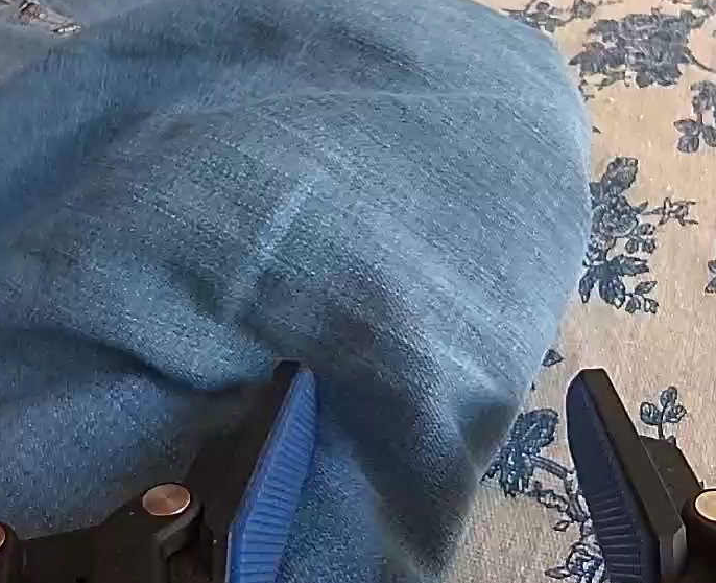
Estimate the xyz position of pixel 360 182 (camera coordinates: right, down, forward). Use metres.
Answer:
(0.000, -0.022, 0.127)

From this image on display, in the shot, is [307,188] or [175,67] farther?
[175,67]

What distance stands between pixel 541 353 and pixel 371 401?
0.120 ft

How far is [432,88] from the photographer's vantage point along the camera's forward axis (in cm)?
14.1

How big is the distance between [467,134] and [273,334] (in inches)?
2.34

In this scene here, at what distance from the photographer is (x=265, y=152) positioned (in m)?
0.126

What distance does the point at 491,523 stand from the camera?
0.421 feet

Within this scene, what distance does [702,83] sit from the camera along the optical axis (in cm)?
20.4

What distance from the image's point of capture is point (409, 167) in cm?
13.1

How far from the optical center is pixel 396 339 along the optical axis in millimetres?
116

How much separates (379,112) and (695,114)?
0.423 ft

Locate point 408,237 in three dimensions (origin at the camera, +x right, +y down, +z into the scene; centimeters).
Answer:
(1.0, -1.0, 12.4)

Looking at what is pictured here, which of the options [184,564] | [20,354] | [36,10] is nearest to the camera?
[184,564]

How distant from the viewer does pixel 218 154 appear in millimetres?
127

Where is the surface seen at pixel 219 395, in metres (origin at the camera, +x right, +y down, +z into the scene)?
(-0.028, 0.021, 0.125)

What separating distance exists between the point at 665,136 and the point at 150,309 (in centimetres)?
16.7

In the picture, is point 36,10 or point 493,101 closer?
point 493,101

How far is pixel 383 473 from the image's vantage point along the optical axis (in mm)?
116

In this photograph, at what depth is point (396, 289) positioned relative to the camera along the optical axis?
11.9cm

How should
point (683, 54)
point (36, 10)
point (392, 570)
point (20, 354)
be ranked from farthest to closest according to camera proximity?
point (36, 10)
point (683, 54)
point (20, 354)
point (392, 570)

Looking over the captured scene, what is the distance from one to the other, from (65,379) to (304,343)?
5.6 cm

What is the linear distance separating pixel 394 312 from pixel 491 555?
0.055 metres
